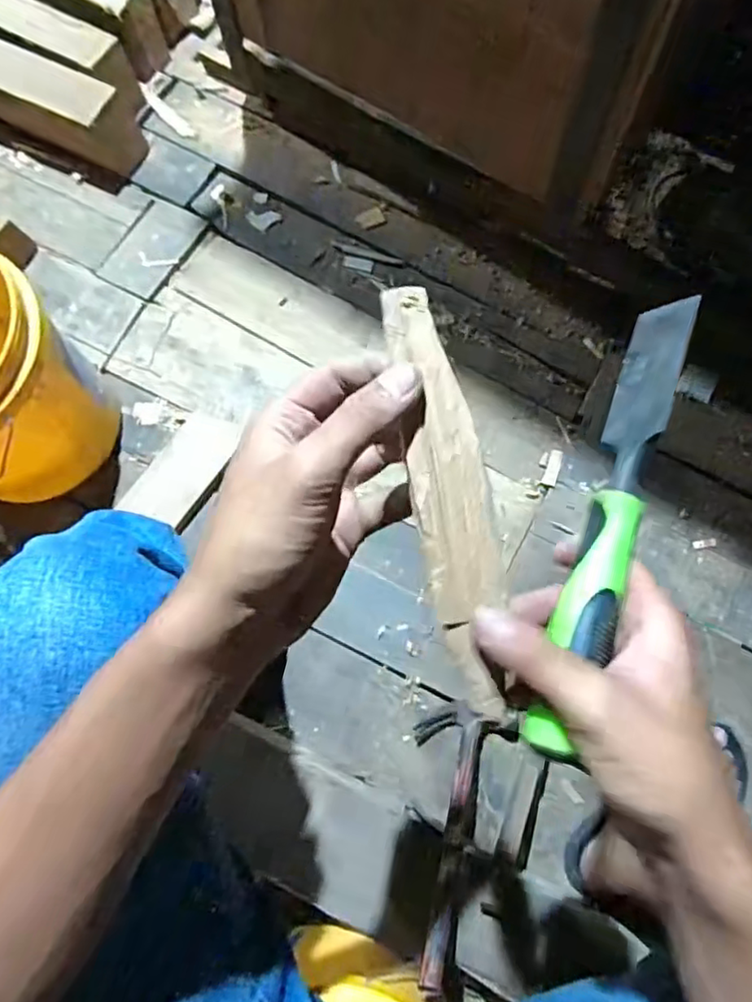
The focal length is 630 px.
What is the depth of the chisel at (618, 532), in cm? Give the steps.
Edges: (668, 305), (548, 758)
Physical span ≈ 24.0 cm
Apparent span = √((668 - 548)² + (758 - 305)²) = 469 px
Depth = focal length · physical span / apparent span = 630 · 24.0 / 469 = 32.2 cm
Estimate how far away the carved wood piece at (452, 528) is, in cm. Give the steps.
Edges: (411, 287), (493, 716)
Physical span ≈ 19.6 cm
Apparent span = √((493 - 411)² + (716 - 287)²) = 437 px
Depth = focal length · physical span / apparent span = 630 · 19.6 / 437 = 28.3 cm
